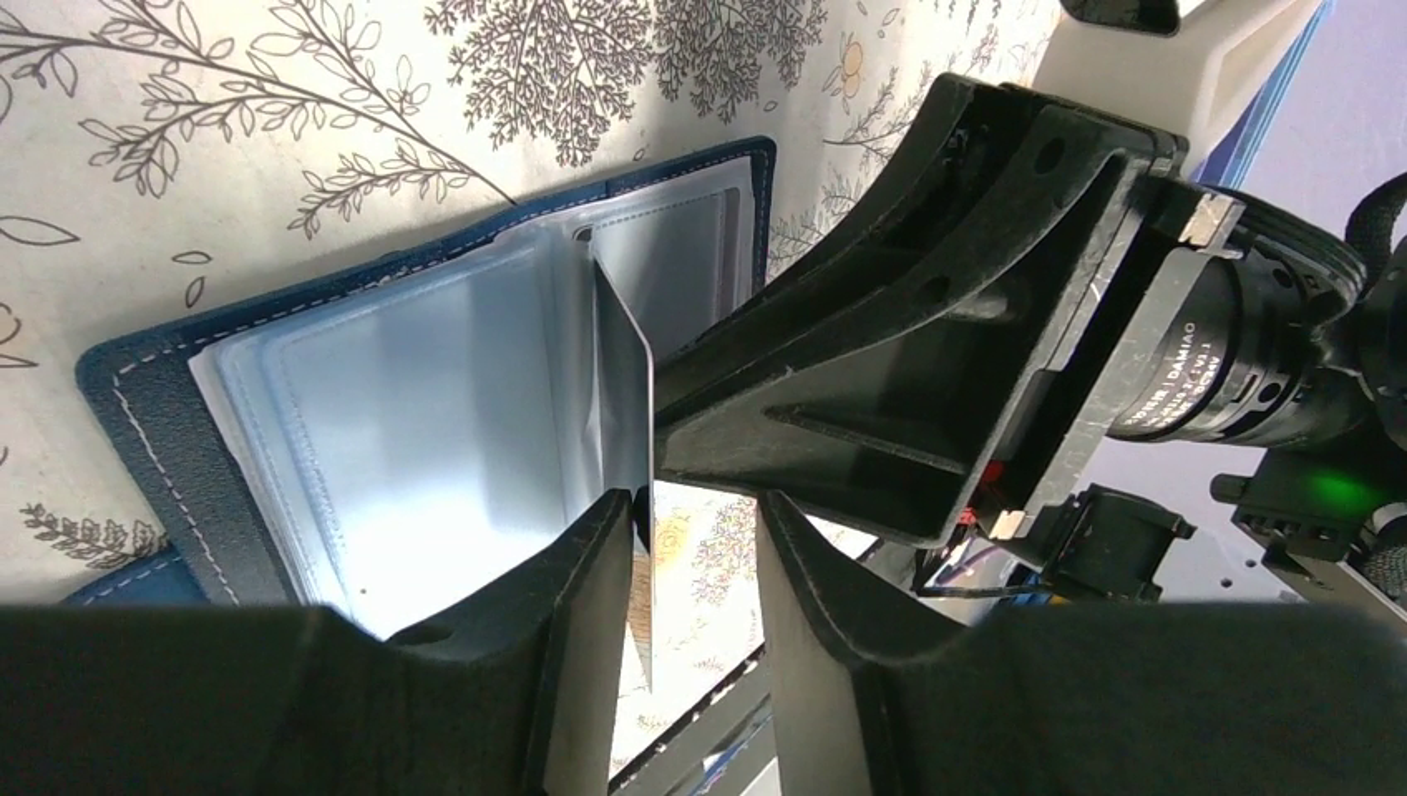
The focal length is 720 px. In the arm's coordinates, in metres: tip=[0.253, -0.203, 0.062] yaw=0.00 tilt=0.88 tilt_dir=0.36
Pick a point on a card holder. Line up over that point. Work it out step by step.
Card holder: pixel (637, 216)
Spot straight below the gripper: (548, 407)
Error right in the image ≈ 0.034 m
Error up in the image ≈ 0.039 m
Image right, in the arm's axes = (cos(yaw), sin(yaw)) = (cos(0.00), sin(0.00)) = (1.000, 0.000)
Image up, in the arm's axes = (-sin(yaw), cos(yaw)) = (0.000, 1.000)
Move = error right × image right + error up × image up = 0.034 × (1.000, 0.000) + 0.039 × (0.000, 1.000) = (0.034, 0.039) m
Goal = tip + move = (0.253, -0.203) + (0.034, 0.039) = (0.287, -0.164) m
Length of the move = √(0.034² + 0.039²) = 0.052 m
Lined up before moving (within 0.02 m)? 0.052 ≥ 0.02, so no
